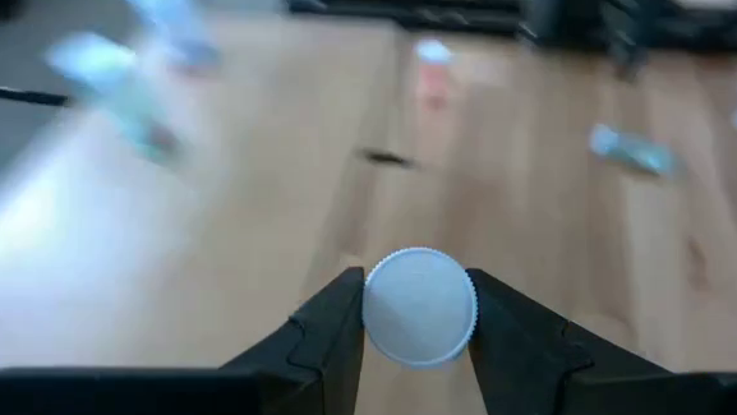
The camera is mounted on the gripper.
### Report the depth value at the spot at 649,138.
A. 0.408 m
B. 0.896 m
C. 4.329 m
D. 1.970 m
A.

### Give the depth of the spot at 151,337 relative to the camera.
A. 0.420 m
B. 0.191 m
B.

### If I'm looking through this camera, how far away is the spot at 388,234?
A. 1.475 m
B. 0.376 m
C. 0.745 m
B.

